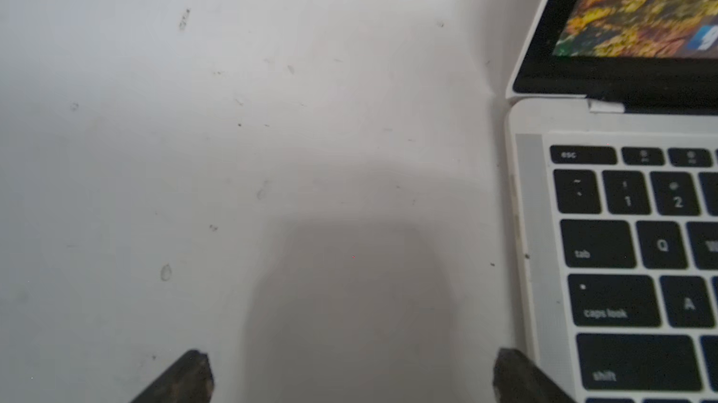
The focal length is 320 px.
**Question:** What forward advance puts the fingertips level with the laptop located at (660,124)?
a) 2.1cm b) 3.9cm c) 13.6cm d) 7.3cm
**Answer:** d

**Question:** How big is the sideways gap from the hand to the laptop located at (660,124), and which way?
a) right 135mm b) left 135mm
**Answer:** a

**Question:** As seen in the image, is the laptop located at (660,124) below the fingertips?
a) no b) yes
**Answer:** a

